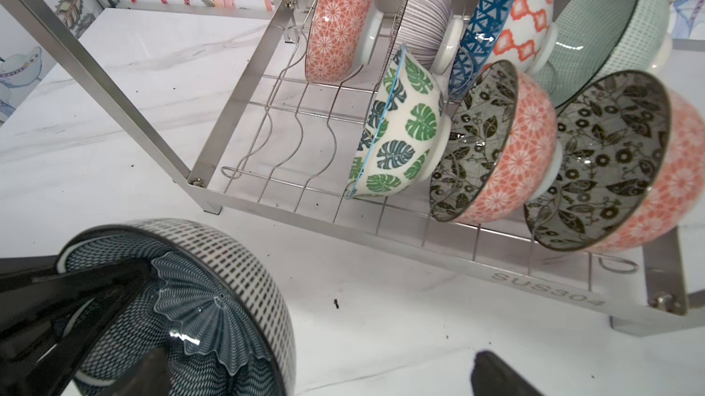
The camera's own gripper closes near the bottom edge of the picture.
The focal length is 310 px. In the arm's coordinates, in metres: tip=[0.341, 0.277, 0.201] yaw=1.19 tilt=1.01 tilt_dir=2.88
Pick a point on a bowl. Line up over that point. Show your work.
Bowl: pixel (633, 134)
Where the gripper would land: (356, 379)
Gap right in the image ≈ 0.215 m
Gap up in the image ≈ 0.139 m
Image right, in the arm's axes = (cos(yaw), sin(yaw)) = (cos(1.19), sin(1.19)) = (0.372, 0.928)
Image up, in the arm's axes = (-sin(yaw), cos(yaw)) = (-0.928, 0.372)
Move = gap right × image right + gap up × image up = 0.215 × (0.372, 0.928) + 0.139 × (-0.928, 0.372) = (-0.049, 0.251) m
Goal = tip + move = (0.341, 0.277) + (-0.049, 0.251) = (0.292, 0.528) m
Distance to move = √((-0.049)² + 0.251²) = 0.256 m
Lined up before moving (within 0.02 m)? 0.256 ≥ 0.02, so no
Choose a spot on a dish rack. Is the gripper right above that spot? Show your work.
Dish rack: pixel (270, 167)
Where the gripper would land: (356, 379)
Gap right in the image ≈ -0.085 m
Gap up in the image ≈ 0.203 m
Image right, in the arm's axes = (cos(yaw), sin(yaw)) = (cos(1.19), sin(1.19)) = (0.372, 0.928)
Image up, in the arm's axes = (-sin(yaw), cos(yaw)) = (-0.928, 0.372)
Move = gap right × image right + gap up × image up = -0.085 × (0.372, 0.928) + 0.203 × (-0.928, 0.372) = (-0.220, -0.003) m
Goal = tip + move = (0.341, 0.277) + (-0.220, -0.003) = (0.121, 0.274) m
Distance to move = √((-0.220)² + (-0.003)²) = 0.220 m
Lined up (within 0.02 m)? 0.220 ≥ 0.02, so no
